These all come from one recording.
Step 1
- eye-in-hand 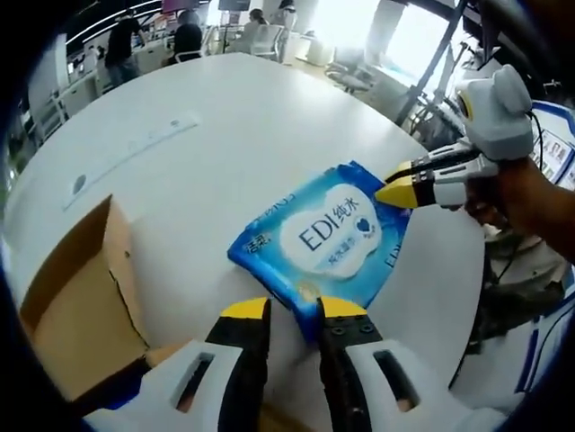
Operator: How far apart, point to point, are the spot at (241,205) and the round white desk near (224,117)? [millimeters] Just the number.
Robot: 193
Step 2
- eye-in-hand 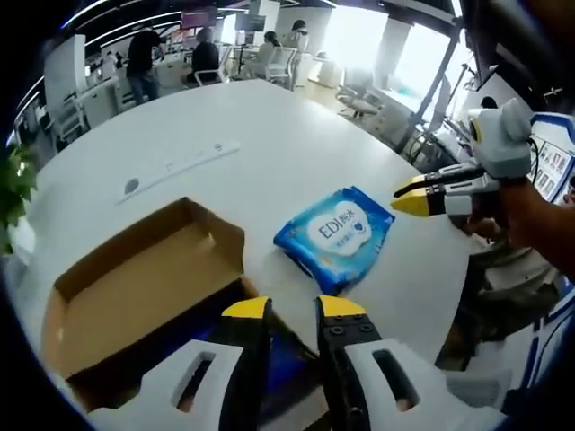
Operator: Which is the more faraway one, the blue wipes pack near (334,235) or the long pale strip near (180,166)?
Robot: long pale strip
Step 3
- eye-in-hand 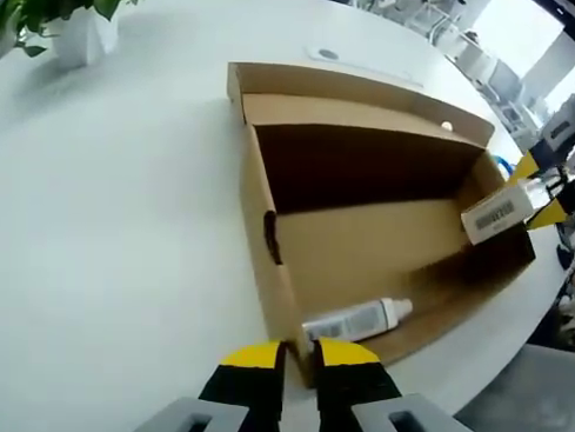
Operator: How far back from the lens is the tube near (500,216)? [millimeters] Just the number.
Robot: 130
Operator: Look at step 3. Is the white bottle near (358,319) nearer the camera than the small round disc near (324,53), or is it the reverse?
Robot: white bottle
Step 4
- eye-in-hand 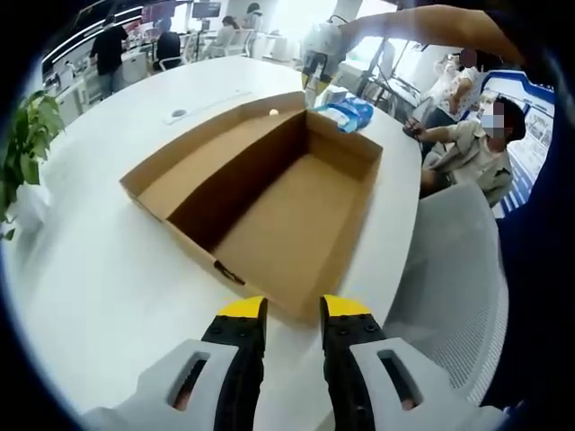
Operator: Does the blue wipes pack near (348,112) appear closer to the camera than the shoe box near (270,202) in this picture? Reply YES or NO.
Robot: NO
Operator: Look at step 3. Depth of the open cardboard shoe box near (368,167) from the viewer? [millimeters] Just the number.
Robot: 215
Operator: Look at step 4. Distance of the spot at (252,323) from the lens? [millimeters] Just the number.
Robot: 78
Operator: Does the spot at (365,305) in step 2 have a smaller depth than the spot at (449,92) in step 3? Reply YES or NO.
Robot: YES
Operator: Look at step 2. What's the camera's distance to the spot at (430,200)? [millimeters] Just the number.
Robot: 162
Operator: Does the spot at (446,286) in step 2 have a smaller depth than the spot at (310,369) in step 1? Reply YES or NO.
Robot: NO
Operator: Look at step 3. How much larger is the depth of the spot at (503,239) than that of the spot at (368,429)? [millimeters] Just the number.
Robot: 170
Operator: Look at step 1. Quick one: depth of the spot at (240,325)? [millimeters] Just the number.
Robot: 75
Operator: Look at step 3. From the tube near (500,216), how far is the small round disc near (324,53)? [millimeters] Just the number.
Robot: 426
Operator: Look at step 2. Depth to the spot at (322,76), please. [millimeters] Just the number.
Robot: 3608
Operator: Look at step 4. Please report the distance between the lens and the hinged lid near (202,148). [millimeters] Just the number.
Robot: 293
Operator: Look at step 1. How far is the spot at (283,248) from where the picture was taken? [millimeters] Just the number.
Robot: 144
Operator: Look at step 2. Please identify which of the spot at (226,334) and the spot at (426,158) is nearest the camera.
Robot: spot at (226,334)
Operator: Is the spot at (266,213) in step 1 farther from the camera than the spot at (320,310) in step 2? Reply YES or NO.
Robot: YES
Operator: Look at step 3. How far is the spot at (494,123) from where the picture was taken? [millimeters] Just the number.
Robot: 543
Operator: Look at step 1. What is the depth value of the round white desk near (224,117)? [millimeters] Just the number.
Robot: 285
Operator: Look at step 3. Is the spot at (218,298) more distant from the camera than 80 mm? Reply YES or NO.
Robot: YES
